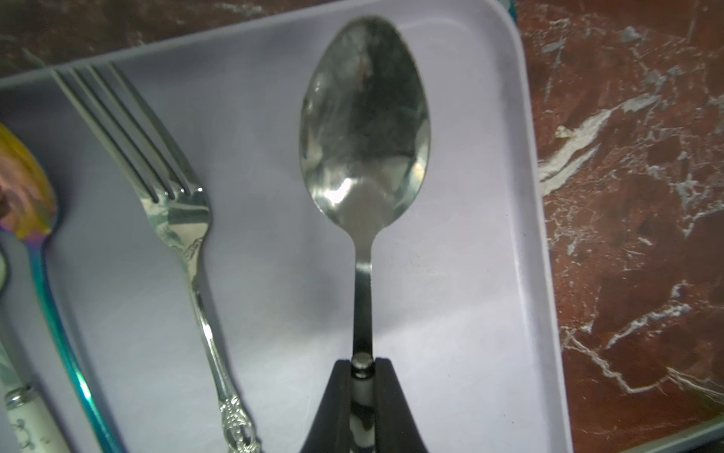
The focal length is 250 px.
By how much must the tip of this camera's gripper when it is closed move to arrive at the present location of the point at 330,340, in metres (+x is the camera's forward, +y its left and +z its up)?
(0.037, 0.016, -0.005)

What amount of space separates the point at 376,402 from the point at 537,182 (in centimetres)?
11.3

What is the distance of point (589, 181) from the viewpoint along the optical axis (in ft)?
0.453

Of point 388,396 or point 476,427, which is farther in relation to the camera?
point 476,427

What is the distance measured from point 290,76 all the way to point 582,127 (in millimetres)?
150

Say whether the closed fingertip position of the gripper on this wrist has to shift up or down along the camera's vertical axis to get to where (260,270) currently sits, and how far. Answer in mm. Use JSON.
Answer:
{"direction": "up", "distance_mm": 30}

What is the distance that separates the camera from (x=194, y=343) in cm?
12.5

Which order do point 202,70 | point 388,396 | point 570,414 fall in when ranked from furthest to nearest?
point 570,414 > point 202,70 > point 388,396

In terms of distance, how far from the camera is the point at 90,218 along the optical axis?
11.3cm

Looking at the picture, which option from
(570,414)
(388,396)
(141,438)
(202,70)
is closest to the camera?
(388,396)

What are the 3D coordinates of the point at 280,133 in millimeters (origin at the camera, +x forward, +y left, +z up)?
(116, 37, 39)

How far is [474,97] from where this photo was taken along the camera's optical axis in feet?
0.402

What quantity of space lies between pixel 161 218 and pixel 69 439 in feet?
0.381

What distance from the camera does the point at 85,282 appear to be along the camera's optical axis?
11.6 cm

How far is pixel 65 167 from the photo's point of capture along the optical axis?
10.9 cm

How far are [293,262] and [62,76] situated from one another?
4.67 inches

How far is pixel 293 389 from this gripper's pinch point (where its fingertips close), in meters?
0.061

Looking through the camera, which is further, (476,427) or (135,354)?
(476,427)

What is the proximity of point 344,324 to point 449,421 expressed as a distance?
0.083 m

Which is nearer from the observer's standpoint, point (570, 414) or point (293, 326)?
point (293, 326)

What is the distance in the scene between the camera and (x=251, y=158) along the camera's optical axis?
117 mm

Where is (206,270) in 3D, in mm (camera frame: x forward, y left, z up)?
(121, 74, -20)

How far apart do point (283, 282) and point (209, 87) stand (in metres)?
0.089

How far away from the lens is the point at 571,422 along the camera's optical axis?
0.520 feet

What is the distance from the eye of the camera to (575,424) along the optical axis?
15.9cm

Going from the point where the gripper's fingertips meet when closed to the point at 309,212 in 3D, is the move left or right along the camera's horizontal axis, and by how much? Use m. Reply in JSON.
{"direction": "left", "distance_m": 0.025}

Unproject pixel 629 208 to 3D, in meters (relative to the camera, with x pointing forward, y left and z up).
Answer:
(0.143, -0.151, 0.009)
